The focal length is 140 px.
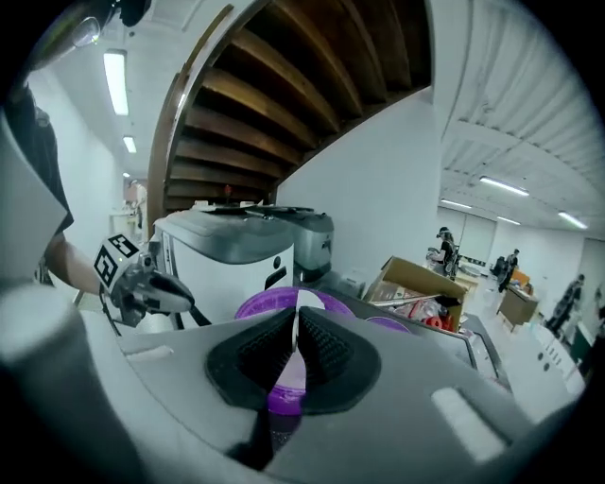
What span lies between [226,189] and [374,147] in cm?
148.0

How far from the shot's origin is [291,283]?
28.64 inches

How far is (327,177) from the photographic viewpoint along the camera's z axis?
1386 mm

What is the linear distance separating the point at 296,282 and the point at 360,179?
1.085 metres

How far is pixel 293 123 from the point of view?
1002 millimetres

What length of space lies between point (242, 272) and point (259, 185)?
60.67 inches

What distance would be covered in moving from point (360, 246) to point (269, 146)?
1275mm

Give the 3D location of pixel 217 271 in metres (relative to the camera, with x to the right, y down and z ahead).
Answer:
(-0.240, 0.096, 0.373)

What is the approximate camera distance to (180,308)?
0.185 metres

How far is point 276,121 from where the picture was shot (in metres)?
0.881

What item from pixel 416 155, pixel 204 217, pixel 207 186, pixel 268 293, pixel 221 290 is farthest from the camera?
pixel 207 186

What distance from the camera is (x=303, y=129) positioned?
3.638ft

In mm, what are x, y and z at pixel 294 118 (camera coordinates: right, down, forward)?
(-56, -1001, 986)

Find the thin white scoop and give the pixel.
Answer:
(301,304)

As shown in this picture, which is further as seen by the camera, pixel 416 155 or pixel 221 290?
pixel 416 155

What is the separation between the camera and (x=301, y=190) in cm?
157.5

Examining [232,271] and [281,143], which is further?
[281,143]

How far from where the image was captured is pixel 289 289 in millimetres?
241
